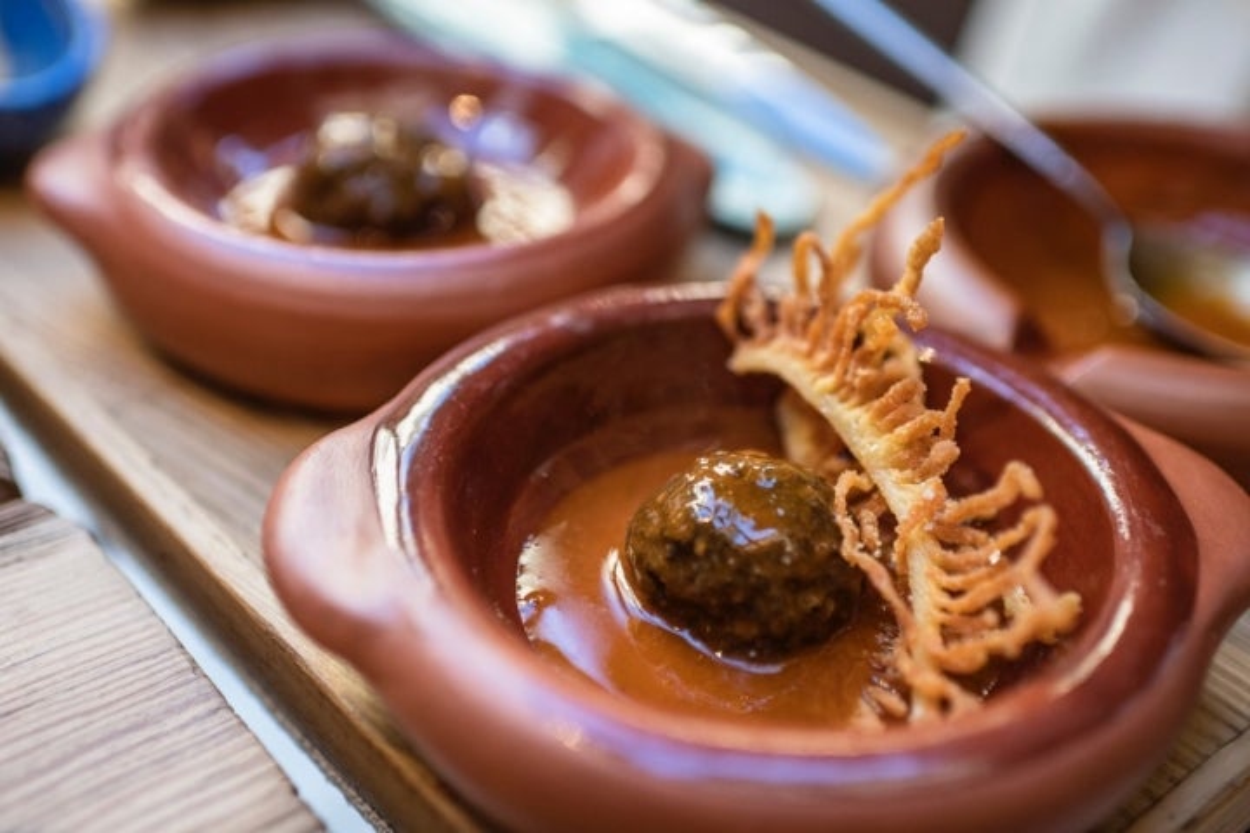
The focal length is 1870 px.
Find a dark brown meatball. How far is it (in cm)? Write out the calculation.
Pixel: (743, 556)
Edge pixels: (632, 518), (856, 596)
Span in pixels = √((856 - 632)² + (596 - 518)²) = 237 px
Actual span ≈ 3.6 cm
Distance from the camera = focal length × actual span / span in pixels = 1870 × 3.6 / 237 = 28.4 cm
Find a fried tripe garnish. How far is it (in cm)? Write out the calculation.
Pixel: (900, 467)
Edge pixels: (764, 217), (978, 701)
Span in pixels = √((978 - 764)² + (701 - 217)²) = 529 px
Actual span ≈ 8.4 cm
Distance from the camera = focal length × actual span / span in pixels = 1870 × 8.4 / 529 = 29.7 cm
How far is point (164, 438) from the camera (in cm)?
36.7
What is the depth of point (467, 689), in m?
0.252
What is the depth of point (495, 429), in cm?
30.8
